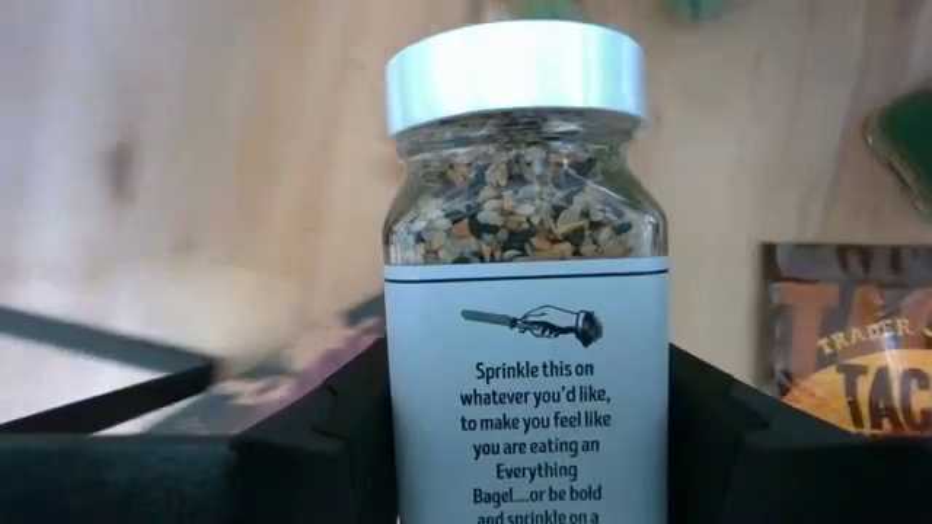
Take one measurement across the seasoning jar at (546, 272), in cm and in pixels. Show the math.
Actual size ≈ 4.2 cm
Edge pixels: (385, 272), (666, 272)
Size in pixels = 666 - 385 = 281 px
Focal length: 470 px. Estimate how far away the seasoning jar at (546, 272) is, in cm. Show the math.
Distance = focal length × actual size / size in pixels = 470 × 4.2 / 281 = 7.0 cm
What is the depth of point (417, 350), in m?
0.070
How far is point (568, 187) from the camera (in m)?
0.069
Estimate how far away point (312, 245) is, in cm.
18.4
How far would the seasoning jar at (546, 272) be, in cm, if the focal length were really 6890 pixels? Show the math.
Distance = focal length × actual size / size in pixels = 6890 × 4.2 / 281 = 103.0 cm
